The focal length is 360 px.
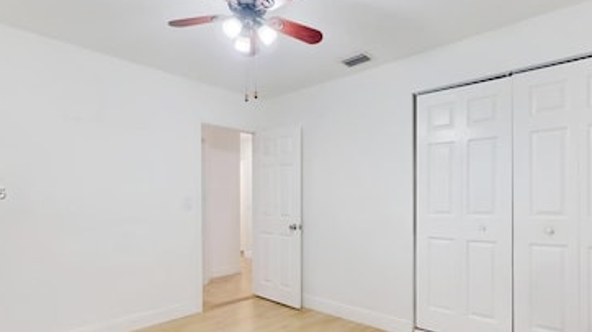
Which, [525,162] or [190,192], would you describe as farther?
[190,192]

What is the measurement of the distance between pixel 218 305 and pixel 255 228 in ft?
3.32

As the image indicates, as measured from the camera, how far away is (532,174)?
8.12 ft

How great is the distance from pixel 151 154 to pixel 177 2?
64.7 inches

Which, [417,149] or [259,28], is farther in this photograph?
[417,149]

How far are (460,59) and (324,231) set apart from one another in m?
2.10

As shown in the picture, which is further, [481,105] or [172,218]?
[172,218]

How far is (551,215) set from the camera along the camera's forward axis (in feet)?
7.76

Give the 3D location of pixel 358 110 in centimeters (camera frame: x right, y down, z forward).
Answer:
(65, -54, 365)

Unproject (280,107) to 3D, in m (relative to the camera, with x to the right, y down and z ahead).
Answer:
(-0.16, -0.68, 4.42)

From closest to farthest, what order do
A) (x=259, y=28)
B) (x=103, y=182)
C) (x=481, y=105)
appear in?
(x=259, y=28) < (x=481, y=105) < (x=103, y=182)

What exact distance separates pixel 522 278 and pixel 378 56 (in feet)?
7.05

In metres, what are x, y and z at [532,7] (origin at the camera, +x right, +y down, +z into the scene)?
(1.59, -1.04, 2.41)

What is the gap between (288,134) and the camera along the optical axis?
14.0 feet

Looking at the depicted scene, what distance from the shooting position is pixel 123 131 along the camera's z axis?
3532 mm

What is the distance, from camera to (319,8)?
2.53m

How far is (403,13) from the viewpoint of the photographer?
101 inches

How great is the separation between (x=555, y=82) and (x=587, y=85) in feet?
0.63

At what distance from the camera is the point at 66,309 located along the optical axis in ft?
9.98

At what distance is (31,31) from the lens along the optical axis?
3047mm

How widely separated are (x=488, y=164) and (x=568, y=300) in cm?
108

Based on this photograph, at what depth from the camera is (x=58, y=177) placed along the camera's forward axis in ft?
10.3

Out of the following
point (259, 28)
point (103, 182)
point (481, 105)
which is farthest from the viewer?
point (103, 182)
